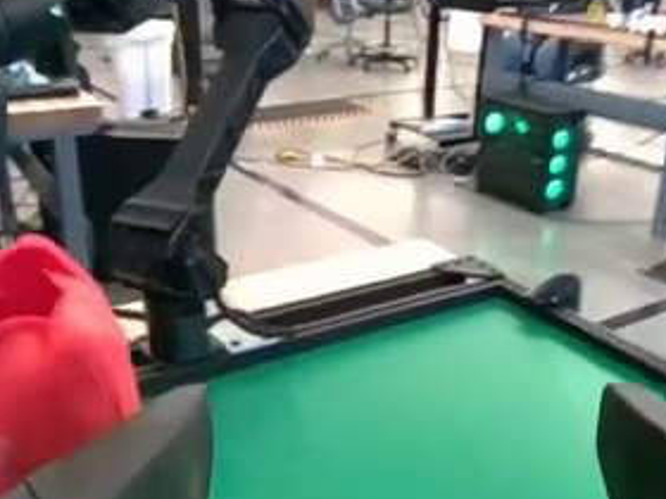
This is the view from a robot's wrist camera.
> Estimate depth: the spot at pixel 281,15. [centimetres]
I'd say 73cm.
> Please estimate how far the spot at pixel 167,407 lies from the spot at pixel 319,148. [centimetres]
They're about 463cm apart.
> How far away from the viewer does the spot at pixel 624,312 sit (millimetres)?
Roughly 2773mm.
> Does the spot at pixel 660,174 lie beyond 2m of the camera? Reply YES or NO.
YES
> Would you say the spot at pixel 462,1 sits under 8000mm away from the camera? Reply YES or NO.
YES
